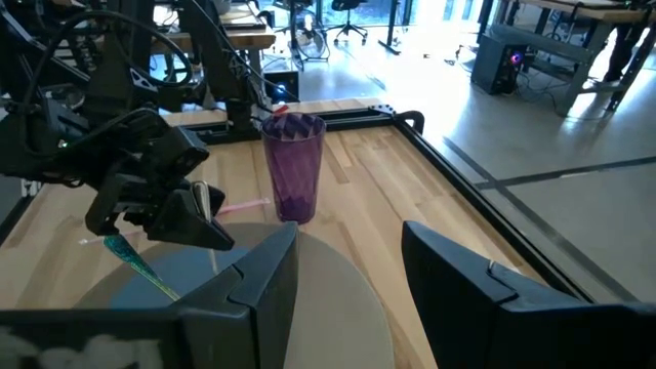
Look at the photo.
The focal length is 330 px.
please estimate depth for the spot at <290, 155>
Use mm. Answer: Around 441 millimetres.
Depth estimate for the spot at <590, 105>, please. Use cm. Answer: Looks like 311.4 centimetres.
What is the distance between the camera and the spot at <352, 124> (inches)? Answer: Roughly 31.2 inches.
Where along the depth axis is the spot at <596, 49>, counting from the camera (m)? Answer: The camera is 2.610 metres from the spot at <596, 49>.
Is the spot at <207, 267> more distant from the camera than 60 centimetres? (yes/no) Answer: No
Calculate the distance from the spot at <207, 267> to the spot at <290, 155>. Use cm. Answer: Straight line: 18.9 centimetres.
